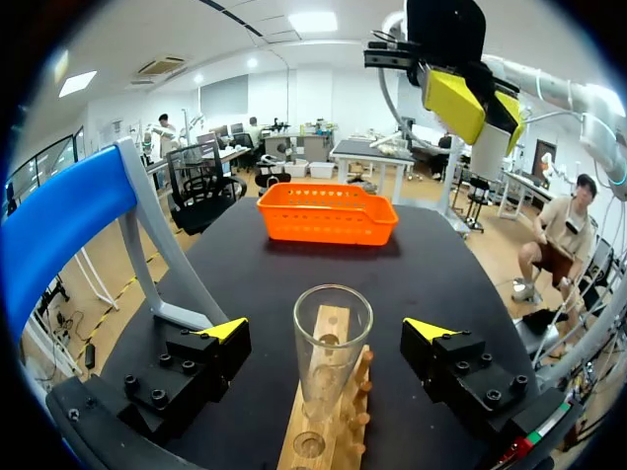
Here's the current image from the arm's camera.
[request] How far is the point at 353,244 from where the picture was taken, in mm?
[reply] 448 mm
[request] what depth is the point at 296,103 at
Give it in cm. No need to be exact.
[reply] 434 cm
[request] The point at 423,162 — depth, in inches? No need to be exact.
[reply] 163 in
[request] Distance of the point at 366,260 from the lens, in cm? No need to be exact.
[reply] 40 cm
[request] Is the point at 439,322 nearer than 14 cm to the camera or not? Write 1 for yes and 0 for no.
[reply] 0
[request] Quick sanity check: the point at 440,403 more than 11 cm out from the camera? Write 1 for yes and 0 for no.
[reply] 1
